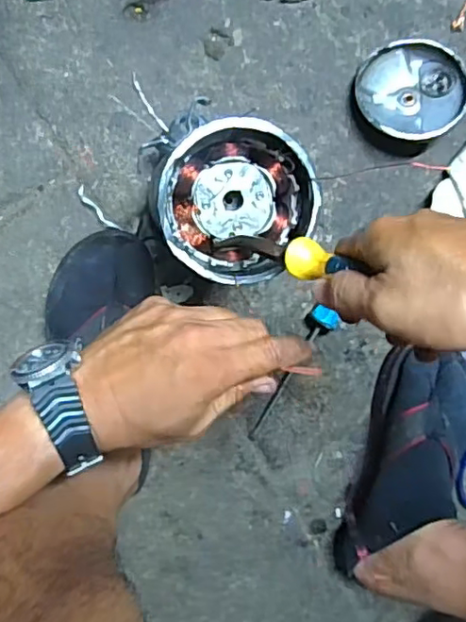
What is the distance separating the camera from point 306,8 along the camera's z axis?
58.1 cm

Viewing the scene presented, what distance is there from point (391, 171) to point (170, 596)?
0.515 meters

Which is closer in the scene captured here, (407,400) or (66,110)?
(66,110)

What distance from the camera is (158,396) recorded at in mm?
355

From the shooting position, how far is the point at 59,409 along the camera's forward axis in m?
0.343

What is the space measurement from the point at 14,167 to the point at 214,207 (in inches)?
10.12

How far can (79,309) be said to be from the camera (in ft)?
1.828

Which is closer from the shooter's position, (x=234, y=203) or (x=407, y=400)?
(x=234, y=203)

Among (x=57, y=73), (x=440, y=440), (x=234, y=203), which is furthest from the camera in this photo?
(x=440, y=440)

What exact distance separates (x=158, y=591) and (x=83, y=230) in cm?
39.7

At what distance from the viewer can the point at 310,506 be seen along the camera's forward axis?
0.680 m

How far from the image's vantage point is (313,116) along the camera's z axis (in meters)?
0.599

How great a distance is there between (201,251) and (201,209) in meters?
0.032

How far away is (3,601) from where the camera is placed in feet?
0.896

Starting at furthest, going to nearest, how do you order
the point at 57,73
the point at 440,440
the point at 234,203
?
the point at 440,440
the point at 57,73
the point at 234,203

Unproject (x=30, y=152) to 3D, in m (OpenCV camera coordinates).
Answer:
(-0.206, -0.162, 0.564)

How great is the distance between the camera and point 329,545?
695 millimetres

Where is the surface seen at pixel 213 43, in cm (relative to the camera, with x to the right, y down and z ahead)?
(-1.9, -27.8, 57.2)

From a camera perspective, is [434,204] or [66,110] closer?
[66,110]

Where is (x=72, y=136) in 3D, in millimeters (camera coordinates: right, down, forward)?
(-164, -179, 566)

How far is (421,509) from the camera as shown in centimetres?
60.0

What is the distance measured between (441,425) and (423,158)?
0.272 m

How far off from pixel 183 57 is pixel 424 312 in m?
0.411
